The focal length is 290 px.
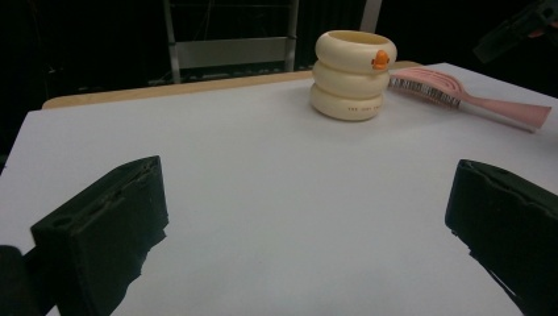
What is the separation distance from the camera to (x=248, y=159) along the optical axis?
29.6cm

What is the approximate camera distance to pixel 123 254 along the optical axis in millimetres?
67

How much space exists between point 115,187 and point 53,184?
0.239 meters

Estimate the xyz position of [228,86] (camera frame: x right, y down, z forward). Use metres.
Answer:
(-0.092, -0.130, 0.517)

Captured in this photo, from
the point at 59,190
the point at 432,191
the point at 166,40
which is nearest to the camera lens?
the point at 59,190

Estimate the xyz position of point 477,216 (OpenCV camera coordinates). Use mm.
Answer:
(55, 16, 79)

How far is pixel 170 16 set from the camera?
146.6 cm

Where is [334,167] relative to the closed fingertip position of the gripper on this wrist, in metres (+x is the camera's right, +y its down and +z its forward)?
(0.048, 0.002, 0.181)

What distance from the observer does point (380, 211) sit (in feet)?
0.803

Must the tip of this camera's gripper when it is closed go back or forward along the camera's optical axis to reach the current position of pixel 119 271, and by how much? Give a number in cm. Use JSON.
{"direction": "back", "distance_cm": 4.7}

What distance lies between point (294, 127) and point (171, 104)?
0.173 m

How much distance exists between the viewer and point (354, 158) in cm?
31.1

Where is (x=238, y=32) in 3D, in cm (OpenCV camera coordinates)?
(-26.2, -82.1, 185.8)

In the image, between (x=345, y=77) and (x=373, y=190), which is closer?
(x=373, y=190)

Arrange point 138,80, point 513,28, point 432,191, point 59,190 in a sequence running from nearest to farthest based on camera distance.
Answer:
point 59,190, point 432,191, point 513,28, point 138,80

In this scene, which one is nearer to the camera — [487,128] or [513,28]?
[513,28]

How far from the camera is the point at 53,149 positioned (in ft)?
0.948

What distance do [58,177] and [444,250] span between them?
1.084 ft

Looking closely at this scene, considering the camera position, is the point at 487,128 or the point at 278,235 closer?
the point at 278,235

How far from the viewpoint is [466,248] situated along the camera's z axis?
0.714 feet

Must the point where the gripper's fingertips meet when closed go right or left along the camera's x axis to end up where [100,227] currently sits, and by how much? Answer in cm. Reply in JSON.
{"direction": "left", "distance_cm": 4.7}

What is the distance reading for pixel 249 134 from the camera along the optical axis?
1.113 ft

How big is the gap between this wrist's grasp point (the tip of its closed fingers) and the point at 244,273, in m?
0.107

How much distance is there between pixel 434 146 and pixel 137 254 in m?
0.354

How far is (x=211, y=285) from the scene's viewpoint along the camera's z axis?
0.180 m

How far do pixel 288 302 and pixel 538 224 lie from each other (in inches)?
5.61

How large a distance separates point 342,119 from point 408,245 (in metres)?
0.202
